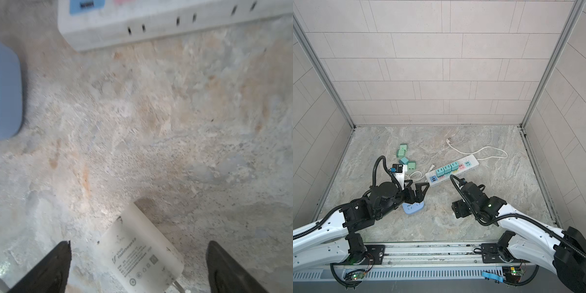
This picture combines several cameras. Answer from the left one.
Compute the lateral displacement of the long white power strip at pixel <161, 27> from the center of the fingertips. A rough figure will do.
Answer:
About 2 centimeters right, I think.
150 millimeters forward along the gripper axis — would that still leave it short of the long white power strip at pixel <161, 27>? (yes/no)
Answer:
no
